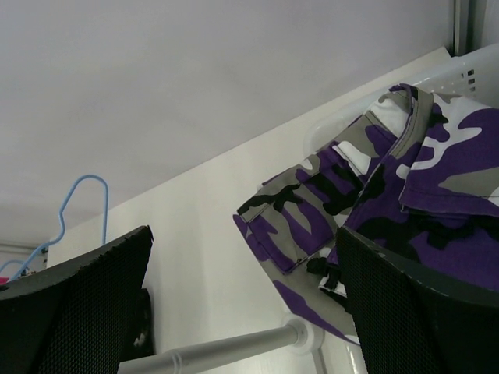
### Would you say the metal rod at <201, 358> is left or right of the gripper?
Left

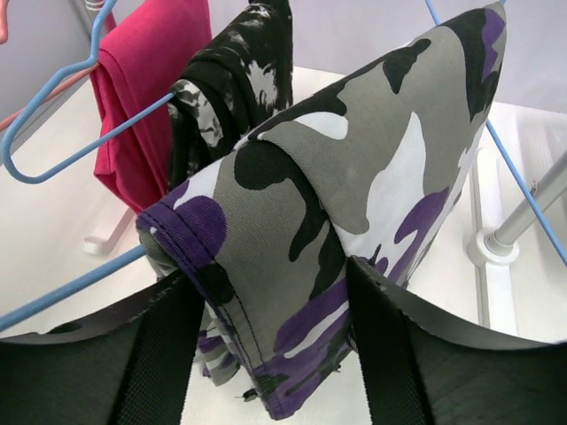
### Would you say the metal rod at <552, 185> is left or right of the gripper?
Right

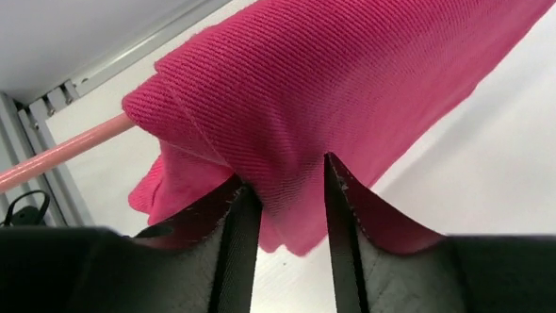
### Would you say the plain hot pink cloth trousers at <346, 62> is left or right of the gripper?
Right

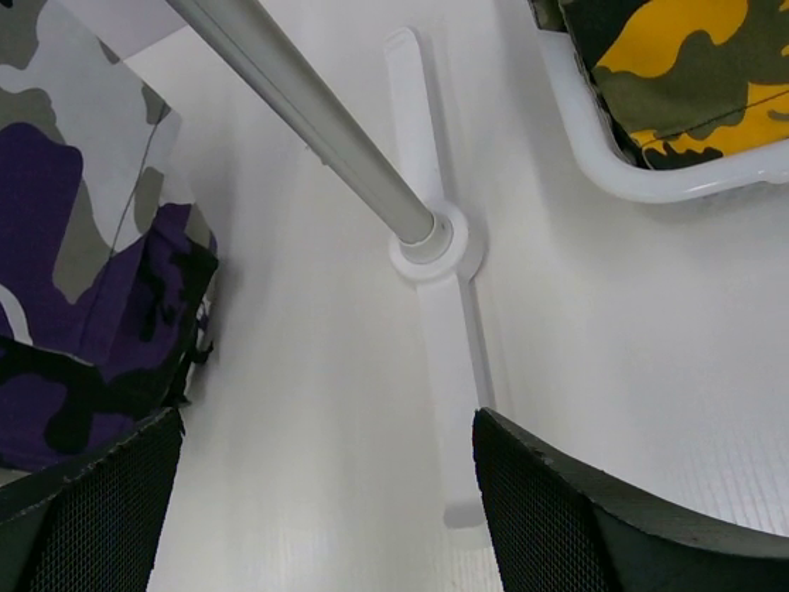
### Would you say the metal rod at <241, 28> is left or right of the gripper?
Left

